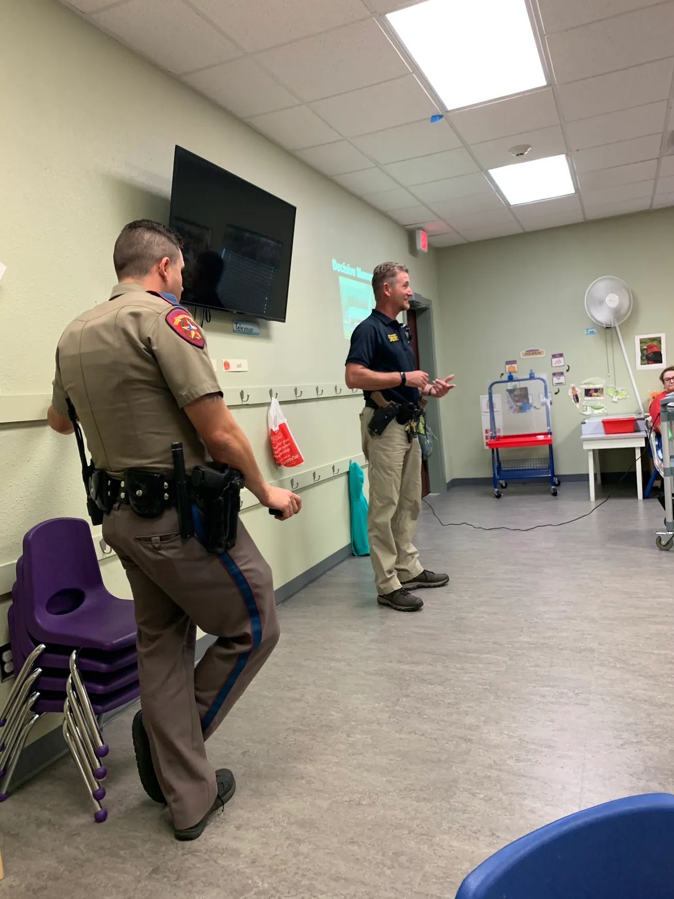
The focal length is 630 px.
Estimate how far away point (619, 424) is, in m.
5.695
